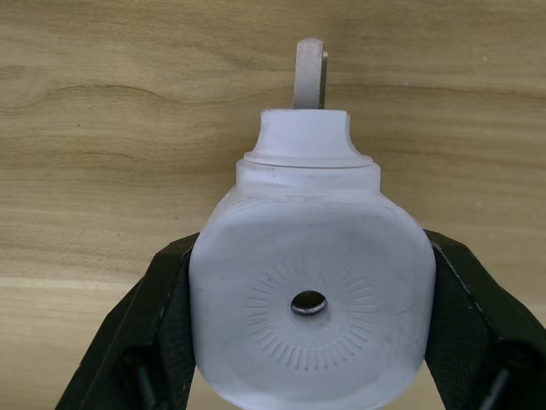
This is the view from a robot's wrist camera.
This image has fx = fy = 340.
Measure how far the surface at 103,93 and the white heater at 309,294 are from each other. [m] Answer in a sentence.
As the crow flies, the surface at 103,93 to the white heater at 309,294 is 0.10 m.
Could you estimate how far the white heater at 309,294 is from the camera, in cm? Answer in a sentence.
The white heater at 309,294 is at a depth of 8 cm.
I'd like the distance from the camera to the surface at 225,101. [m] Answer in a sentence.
From the viewpoint of this photo, the surface at 225,101 is 0.12 m away.
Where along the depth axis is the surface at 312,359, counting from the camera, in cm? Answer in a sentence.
Relative to the camera, the surface at 312,359 sits at a depth of 8 cm.
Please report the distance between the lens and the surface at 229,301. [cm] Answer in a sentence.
Relative to the camera, the surface at 229,301 sits at a depth of 7 cm.
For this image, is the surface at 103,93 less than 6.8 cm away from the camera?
No
